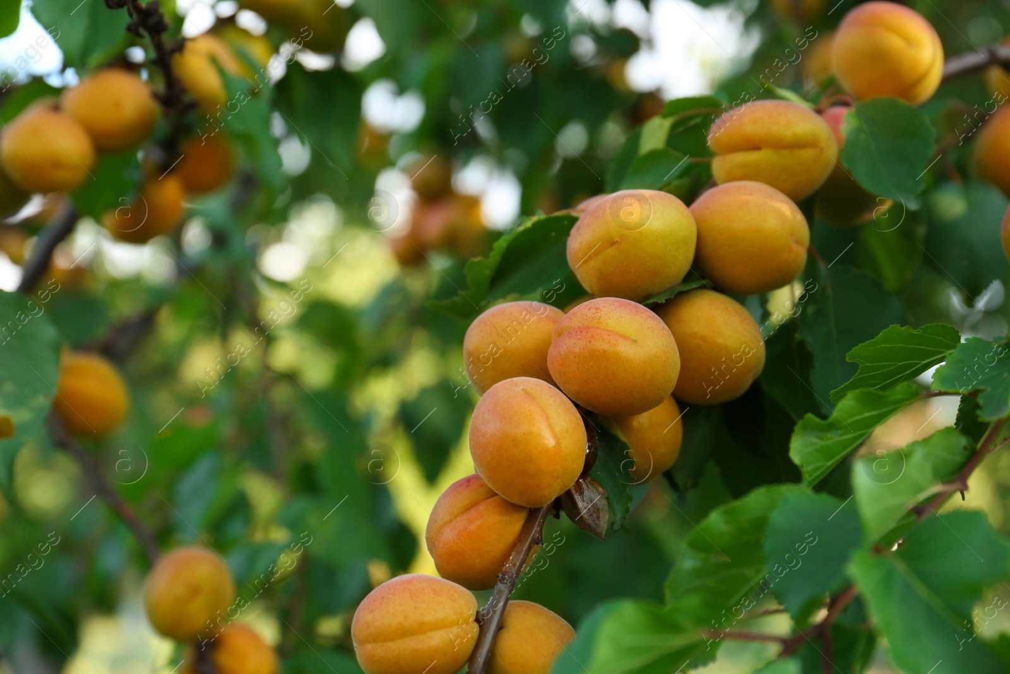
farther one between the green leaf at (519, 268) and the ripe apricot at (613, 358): The green leaf
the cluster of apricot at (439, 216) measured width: 8.7 cm
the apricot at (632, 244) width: 4.7 cm
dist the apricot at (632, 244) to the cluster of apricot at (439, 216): 65.7 cm
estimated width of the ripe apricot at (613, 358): 4.2 cm
